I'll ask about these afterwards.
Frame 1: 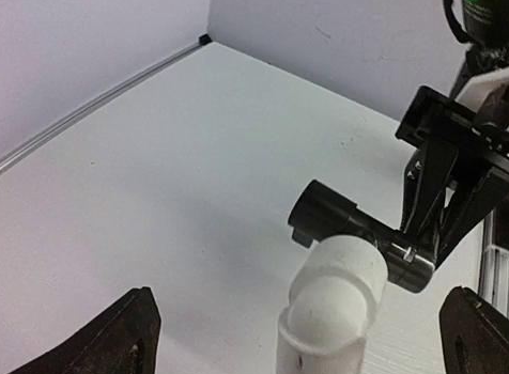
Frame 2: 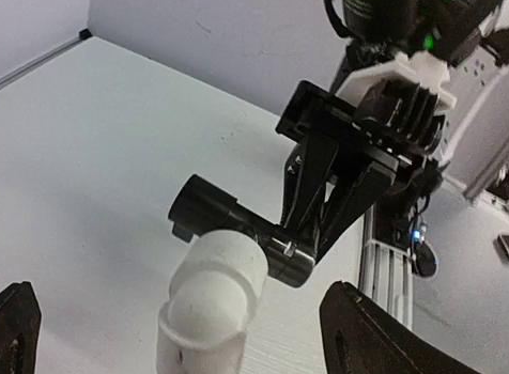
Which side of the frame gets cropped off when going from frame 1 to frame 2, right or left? left
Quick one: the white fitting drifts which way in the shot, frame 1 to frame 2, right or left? left
